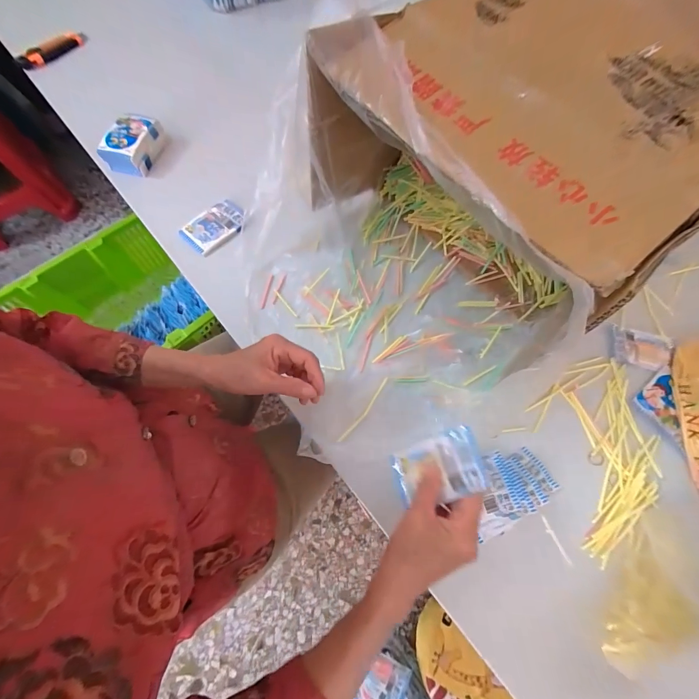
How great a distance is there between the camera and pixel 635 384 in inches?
20.33

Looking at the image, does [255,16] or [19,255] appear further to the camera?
[19,255]

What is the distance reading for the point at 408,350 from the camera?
51.9 cm

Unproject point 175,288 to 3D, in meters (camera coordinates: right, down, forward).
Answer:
(-0.416, -0.145, 0.817)

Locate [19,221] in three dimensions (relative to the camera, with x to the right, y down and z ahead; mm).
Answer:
(-1223, -475, 1265)

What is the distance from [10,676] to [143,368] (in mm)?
258

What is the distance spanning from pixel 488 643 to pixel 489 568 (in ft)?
0.334

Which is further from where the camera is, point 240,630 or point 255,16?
point 240,630

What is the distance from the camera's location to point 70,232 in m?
1.324

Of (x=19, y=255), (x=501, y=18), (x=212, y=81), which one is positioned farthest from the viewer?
(x=19, y=255)

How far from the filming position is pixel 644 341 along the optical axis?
54.5 centimetres

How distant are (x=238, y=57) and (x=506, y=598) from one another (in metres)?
1.274

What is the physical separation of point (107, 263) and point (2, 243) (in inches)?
33.36

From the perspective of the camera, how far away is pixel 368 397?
1.597 feet

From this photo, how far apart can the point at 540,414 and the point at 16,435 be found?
56.9cm

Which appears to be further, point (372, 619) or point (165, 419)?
point (165, 419)

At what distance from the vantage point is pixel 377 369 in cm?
50.7

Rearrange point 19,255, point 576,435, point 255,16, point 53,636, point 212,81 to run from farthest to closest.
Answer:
point 19,255 > point 212,81 > point 255,16 > point 576,435 > point 53,636

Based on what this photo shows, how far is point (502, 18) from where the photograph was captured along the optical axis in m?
0.382

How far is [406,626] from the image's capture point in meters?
0.930

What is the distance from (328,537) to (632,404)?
0.849 metres

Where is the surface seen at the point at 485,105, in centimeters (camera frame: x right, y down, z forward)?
(14.2, -25.6, 35.8)

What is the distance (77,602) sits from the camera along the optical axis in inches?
7.94
